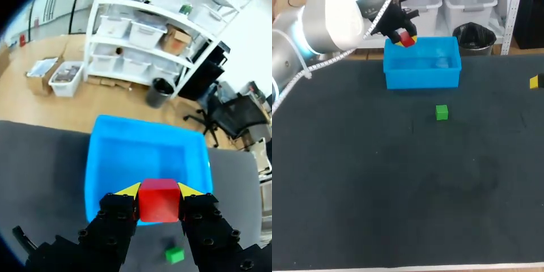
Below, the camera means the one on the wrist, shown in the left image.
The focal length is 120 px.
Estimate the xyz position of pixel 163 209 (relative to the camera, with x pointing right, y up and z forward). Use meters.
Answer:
(0.021, -0.063, 0.087)

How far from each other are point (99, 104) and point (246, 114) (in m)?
1.415

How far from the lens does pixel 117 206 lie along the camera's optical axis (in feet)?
0.246

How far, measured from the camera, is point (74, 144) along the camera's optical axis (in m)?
0.233

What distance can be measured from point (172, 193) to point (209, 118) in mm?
1139

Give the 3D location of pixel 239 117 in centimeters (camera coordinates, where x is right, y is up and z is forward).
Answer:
(95.2, 18.6, 80.0)

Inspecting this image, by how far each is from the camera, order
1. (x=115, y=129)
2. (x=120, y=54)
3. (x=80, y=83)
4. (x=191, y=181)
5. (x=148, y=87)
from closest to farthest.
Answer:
(x=115, y=129) → (x=191, y=181) → (x=120, y=54) → (x=80, y=83) → (x=148, y=87)

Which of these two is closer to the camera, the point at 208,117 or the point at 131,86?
the point at 208,117

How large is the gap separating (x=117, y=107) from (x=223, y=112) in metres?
1.033

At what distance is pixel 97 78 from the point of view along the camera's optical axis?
3.974 feet

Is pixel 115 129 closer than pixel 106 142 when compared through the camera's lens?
Yes

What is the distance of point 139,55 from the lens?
1102 millimetres

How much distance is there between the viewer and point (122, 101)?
1.244 m

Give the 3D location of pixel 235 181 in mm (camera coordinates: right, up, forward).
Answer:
(353, -170, 299)

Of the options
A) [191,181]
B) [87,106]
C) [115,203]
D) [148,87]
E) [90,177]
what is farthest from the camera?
[148,87]

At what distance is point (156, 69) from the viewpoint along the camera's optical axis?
1092 mm

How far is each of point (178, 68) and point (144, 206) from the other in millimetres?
1555

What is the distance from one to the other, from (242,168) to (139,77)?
4.104ft

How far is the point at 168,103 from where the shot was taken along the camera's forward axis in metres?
1.406

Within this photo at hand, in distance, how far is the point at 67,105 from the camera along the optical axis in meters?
1.055

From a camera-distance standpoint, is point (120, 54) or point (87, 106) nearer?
point (120, 54)

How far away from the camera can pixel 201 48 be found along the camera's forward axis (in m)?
1.012

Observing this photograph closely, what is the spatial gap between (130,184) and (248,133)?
2459 millimetres
